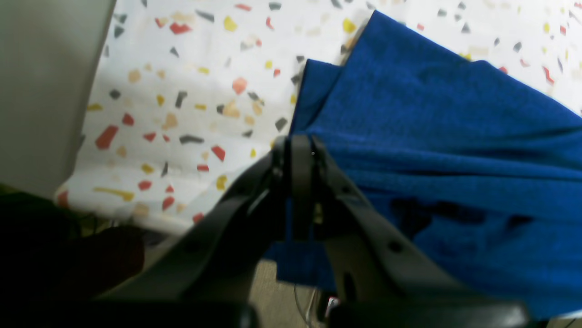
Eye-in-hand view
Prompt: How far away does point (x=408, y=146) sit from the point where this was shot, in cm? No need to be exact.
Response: 21 centimetres

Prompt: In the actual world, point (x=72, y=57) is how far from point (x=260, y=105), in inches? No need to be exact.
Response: 6 inches

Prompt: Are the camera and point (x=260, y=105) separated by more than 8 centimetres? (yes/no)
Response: yes

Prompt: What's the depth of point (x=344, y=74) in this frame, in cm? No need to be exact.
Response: 21 centimetres

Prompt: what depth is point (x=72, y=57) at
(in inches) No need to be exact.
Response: 8 inches

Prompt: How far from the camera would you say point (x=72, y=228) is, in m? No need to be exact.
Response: 0.64 metres

